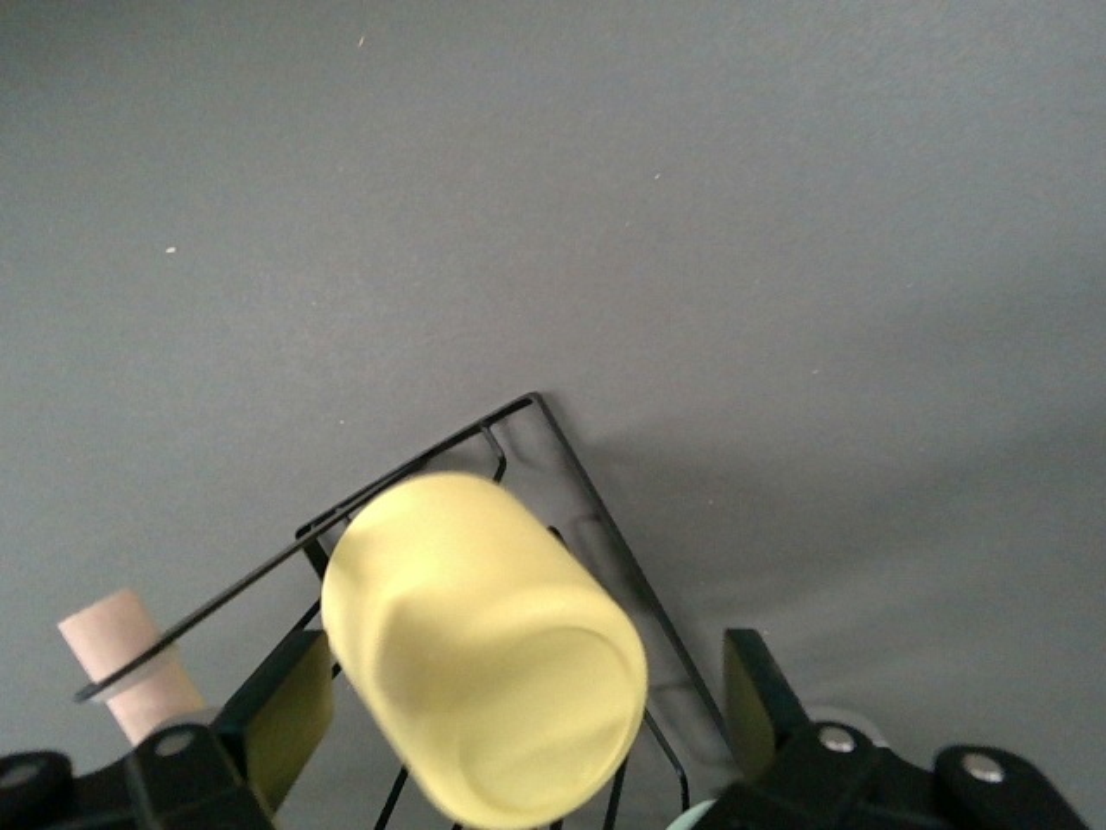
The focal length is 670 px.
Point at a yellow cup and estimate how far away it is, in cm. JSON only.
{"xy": [493, 661], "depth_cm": 14.4}
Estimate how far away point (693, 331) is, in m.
0.28
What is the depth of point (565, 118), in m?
0.27
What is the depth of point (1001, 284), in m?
0.26
